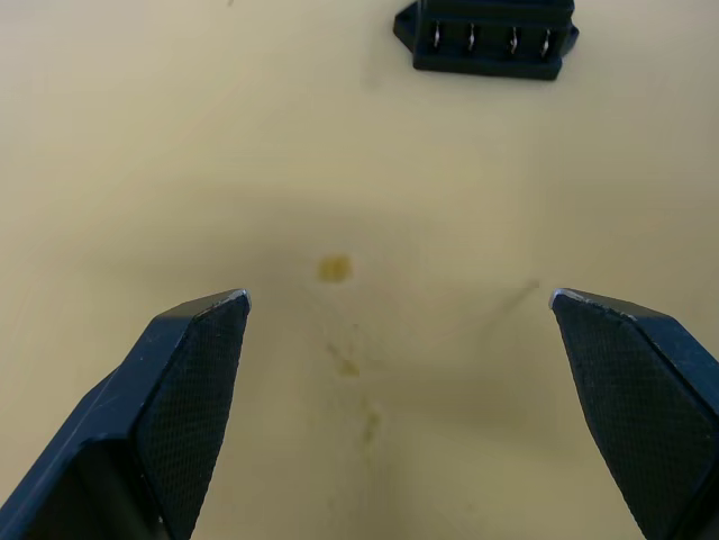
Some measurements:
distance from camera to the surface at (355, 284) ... 0.150 m.
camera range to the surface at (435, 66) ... 0.191 m.
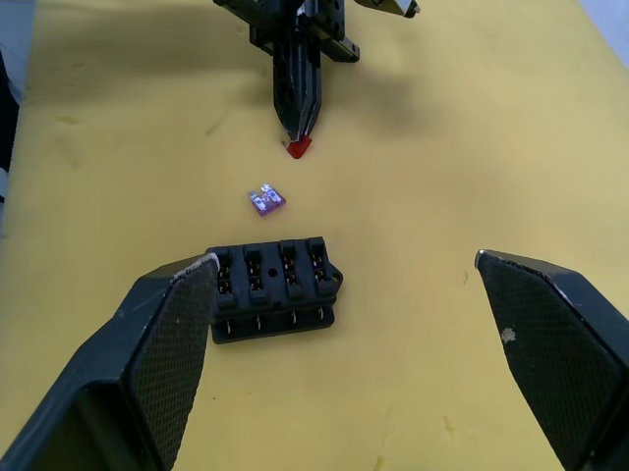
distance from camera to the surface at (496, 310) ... 0.097 m.
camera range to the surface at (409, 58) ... 0.336 m.
